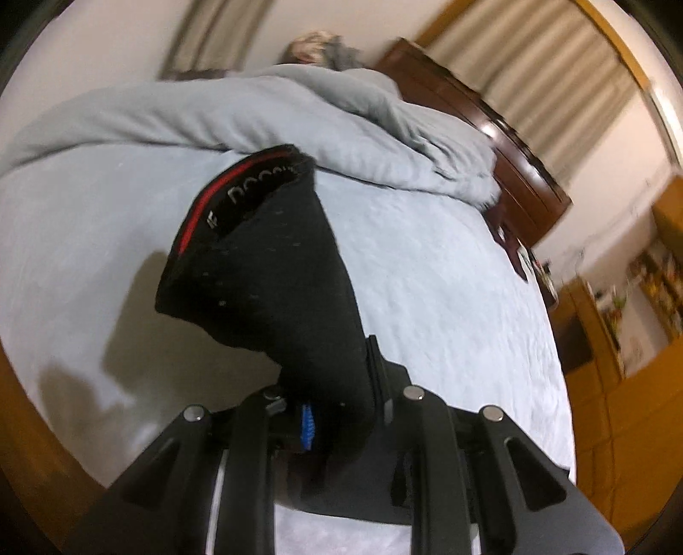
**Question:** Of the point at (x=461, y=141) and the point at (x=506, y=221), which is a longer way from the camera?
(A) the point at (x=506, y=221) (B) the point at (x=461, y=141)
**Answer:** (A)

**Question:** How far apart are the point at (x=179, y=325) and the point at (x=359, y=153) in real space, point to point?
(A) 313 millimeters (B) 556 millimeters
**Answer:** (B)

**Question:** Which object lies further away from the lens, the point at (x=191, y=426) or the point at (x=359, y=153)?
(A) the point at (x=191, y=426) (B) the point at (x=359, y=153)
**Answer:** (B)

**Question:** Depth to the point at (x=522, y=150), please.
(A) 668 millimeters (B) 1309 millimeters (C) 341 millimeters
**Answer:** (B)

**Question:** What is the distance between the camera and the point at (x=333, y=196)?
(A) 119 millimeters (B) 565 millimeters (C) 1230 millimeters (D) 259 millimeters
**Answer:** (B)

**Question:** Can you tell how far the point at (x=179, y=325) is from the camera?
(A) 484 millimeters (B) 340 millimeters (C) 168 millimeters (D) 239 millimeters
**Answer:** (D)

